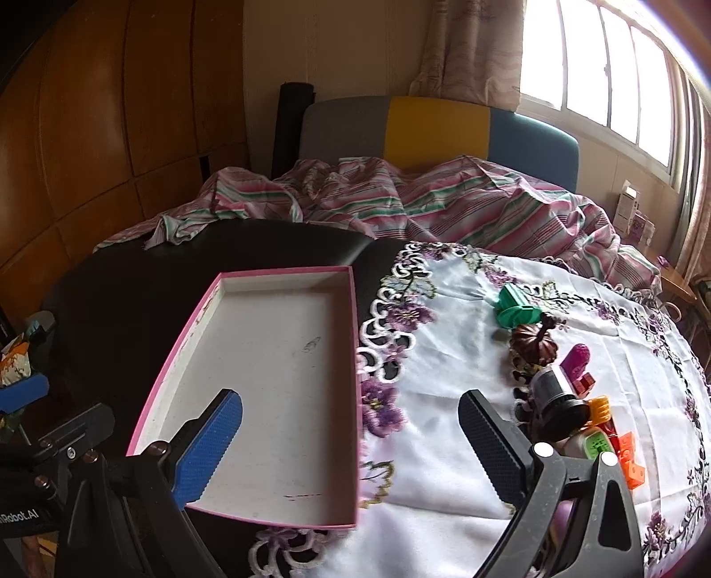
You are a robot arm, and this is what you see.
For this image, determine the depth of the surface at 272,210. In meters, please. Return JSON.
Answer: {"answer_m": 0.670}
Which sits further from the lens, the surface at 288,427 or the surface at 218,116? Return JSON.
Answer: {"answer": "surface at 218,116"}
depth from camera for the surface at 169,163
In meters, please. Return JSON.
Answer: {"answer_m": 0.884}
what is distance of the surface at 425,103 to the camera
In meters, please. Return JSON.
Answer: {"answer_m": 0.762}
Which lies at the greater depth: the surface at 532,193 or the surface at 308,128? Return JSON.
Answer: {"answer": "surface at 308,128"}
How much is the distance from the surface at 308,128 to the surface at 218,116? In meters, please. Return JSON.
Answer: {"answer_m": 0.560}
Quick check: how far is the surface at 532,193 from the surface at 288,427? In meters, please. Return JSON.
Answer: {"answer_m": 0.699}
